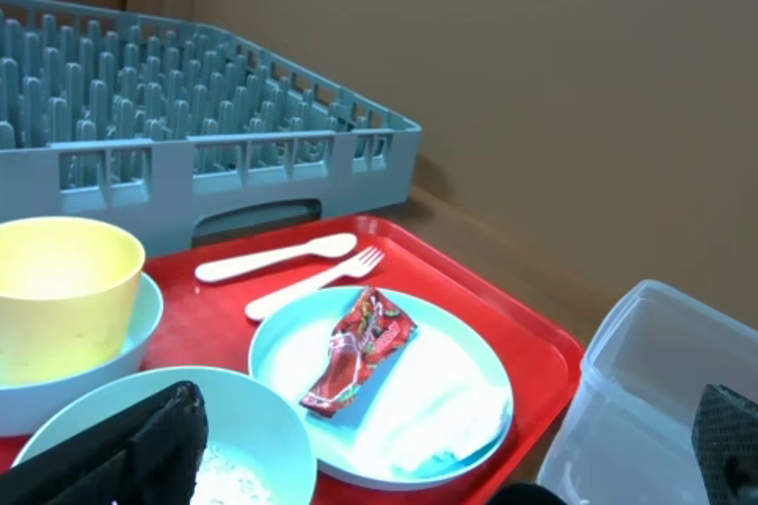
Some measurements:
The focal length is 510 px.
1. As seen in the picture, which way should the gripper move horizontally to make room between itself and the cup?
Right.
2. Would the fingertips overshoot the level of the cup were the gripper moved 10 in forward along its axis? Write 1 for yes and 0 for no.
1
